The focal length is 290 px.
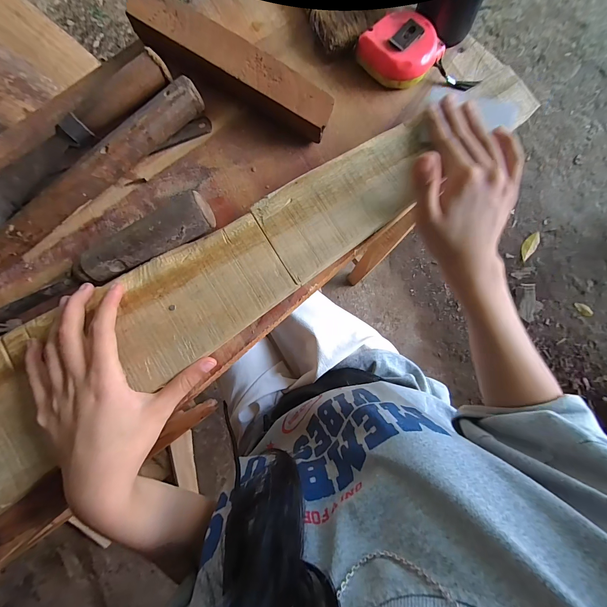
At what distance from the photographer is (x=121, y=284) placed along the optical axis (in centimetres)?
24.4

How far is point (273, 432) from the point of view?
0.41 metres

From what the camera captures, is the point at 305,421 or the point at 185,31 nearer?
the point at 185,31

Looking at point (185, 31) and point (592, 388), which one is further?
point (592, 388)

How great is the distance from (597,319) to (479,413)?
115.6 centimetres

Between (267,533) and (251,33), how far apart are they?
0.47m

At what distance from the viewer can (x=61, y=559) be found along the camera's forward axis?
1.03 m

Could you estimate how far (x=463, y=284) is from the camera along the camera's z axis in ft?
0.86

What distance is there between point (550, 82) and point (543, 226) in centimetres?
58.0

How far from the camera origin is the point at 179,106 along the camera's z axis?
0.883 ft

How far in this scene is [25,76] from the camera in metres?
0.78

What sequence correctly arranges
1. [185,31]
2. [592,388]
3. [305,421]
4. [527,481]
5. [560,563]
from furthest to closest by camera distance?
[592,388] → [305,421] → [185,31] → [527,481] → [560,563]

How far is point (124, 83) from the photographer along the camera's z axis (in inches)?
10.48

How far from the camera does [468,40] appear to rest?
0.30 metres

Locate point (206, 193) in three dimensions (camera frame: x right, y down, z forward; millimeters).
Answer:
(-95, -108, 282)

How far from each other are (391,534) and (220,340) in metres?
0.19

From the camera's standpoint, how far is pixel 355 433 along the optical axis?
29.0cm

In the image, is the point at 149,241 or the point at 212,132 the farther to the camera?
the point at 212,132

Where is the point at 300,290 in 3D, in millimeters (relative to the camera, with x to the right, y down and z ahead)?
(-3, -12, 268)

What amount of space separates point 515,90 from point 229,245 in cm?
30.2

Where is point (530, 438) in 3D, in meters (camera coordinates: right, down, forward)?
(0.200, 0.119, 0.253)

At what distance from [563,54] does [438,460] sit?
1693 mm

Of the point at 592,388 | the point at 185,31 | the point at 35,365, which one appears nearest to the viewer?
the point at 35,365
